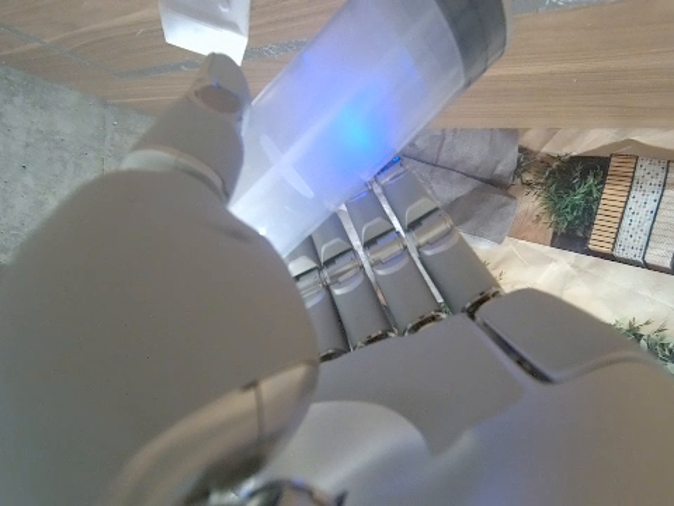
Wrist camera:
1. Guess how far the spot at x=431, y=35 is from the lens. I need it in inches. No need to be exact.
around 4 inches
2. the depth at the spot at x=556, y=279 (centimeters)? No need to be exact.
around 40 centimeters
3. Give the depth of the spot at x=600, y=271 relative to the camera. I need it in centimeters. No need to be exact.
around 38 centimeters
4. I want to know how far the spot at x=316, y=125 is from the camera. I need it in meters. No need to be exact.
around 0.11 meters
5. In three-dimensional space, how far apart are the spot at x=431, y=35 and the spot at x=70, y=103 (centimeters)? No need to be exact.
around 84 centimeters
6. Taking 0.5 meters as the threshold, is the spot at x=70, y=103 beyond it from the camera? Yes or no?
yes
